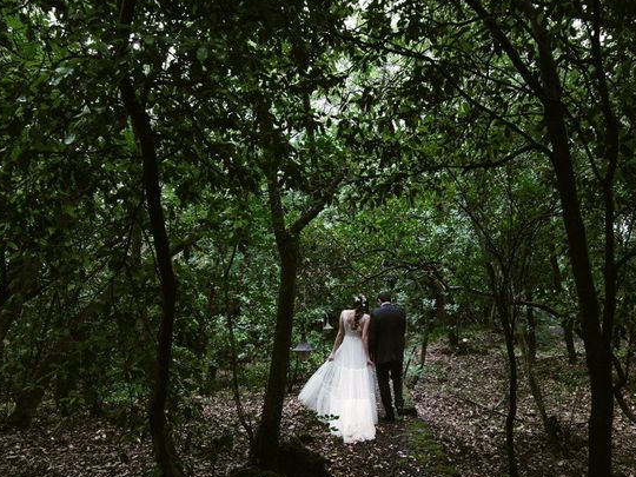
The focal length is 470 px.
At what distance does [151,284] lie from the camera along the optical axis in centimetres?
357

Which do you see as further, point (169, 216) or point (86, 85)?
point (169, 216)

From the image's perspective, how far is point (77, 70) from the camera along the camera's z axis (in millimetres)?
2169

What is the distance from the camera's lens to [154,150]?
2.88 metres

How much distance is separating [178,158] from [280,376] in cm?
371

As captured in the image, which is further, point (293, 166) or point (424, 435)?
point (424, 435)

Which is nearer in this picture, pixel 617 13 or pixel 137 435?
pixel 617 13

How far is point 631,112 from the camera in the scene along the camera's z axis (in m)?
3.16

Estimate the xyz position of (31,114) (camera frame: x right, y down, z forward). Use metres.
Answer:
(-1.25, -0.54, 2.30)

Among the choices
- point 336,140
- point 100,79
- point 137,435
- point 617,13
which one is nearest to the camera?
point 100,79

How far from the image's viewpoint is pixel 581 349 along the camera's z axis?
54.2 ft

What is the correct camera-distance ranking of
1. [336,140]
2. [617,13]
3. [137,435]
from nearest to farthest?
1. [617,13]
2. [137,435]
3. [336,140]

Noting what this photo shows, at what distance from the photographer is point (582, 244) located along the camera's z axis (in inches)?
123

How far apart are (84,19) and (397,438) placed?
736cm

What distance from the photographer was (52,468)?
21.7 ft

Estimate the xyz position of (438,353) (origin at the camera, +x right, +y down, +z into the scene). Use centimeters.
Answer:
(462, 440, 1735)

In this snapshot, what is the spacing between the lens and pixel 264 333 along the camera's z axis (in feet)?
31.7

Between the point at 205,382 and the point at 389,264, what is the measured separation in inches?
141

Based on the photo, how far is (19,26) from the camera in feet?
8.08

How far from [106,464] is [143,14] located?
5.98m

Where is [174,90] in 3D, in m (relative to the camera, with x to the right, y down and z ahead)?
(-0.83, -0.87, 3.00)

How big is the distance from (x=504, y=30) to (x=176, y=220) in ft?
9.85

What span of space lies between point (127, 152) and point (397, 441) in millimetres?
6532
